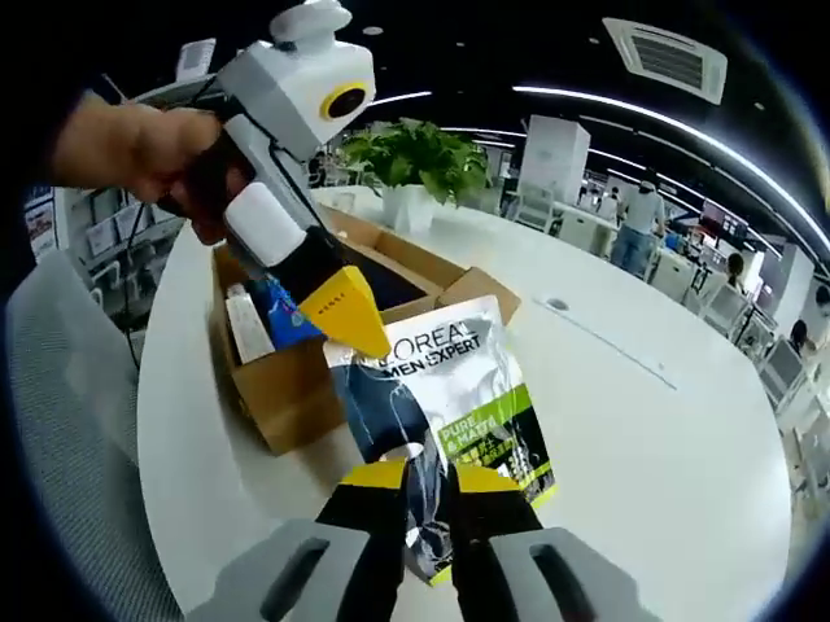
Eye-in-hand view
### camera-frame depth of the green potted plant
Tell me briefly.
Close to 558 mm.

